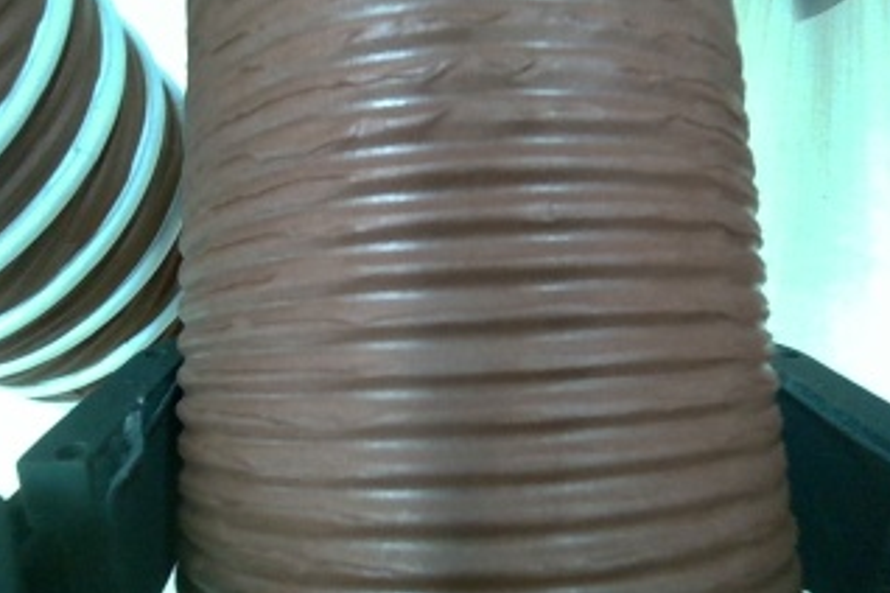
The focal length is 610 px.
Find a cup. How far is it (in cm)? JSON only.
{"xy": [479, 353], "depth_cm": 5.5}
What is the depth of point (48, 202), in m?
0.099
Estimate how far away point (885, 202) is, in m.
0.169
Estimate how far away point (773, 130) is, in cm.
17.7
